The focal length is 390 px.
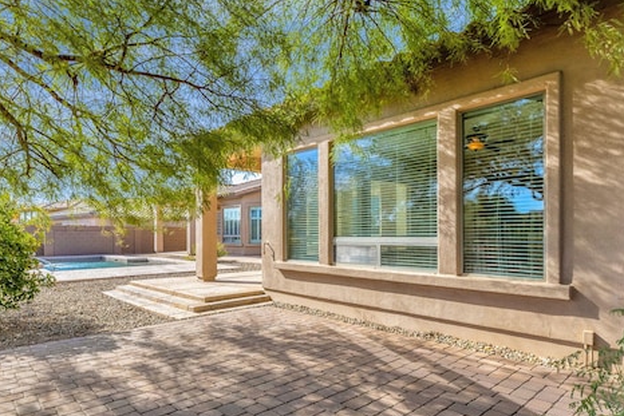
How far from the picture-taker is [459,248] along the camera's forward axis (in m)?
5.69

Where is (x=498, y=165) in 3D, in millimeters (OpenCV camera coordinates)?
(2557, -572, 5433)

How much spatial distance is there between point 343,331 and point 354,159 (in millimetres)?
3111

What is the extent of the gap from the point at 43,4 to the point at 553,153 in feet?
18.1

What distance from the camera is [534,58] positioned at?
5.13 metres

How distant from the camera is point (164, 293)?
31.4 feet

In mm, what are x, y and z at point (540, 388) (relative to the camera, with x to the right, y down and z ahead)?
(2430, 1929, 4041)

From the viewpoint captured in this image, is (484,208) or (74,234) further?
(74,234)

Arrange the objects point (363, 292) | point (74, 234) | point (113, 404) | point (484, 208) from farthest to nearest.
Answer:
point (74, 234) → point (363, 292) → point (484, 208) → point (113, 404)

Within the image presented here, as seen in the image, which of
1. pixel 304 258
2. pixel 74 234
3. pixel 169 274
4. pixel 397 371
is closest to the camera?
pixel 397 371

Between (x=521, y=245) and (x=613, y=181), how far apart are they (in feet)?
4.03

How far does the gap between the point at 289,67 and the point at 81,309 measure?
23.0 feet

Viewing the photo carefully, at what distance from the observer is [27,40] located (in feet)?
11.9

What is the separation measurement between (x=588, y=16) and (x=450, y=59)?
1864 millimetres

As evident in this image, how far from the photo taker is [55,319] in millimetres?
7377

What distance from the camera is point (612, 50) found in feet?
14.4

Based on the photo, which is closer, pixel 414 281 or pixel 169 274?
pixel 414 281

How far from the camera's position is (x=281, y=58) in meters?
4.92

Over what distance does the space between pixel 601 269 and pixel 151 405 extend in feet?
16.8

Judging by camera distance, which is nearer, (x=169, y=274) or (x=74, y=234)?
(x=169, y=274)

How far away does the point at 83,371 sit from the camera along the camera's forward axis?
4.53 m

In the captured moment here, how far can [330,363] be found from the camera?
4.83 metres

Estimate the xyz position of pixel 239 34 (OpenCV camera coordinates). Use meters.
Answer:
(-0.78, -1.85, 4.32)
